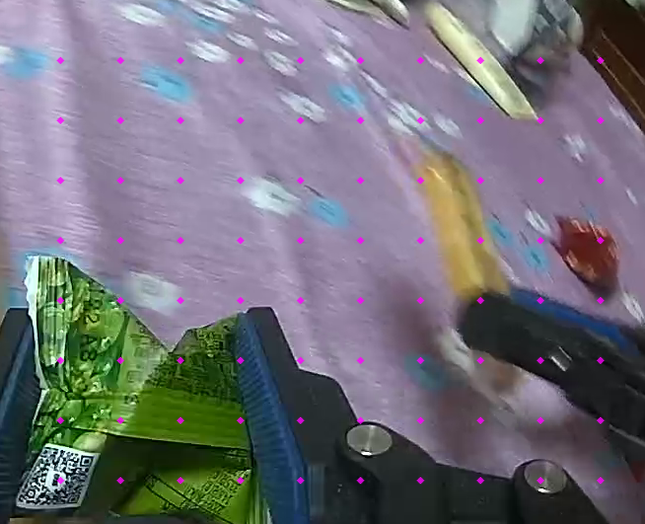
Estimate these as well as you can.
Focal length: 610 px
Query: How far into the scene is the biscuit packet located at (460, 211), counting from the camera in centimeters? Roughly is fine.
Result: Approximately 20 centimeters.
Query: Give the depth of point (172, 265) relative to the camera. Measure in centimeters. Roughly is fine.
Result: Approximately 23 centimeters.
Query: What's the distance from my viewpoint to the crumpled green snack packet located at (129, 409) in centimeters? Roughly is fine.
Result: Approximately 10 centimeters.
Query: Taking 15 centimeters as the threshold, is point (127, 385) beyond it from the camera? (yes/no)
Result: No.
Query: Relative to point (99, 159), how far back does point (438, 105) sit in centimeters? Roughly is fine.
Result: Approximately 21 centimeters.
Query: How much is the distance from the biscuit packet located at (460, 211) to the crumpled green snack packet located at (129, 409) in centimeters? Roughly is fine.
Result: Approximately 14 centimeters.
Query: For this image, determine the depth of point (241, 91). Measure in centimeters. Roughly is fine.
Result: Approximately 33 centimeters.
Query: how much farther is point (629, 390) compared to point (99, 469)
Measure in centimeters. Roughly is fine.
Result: Approximately 5 centimeters.
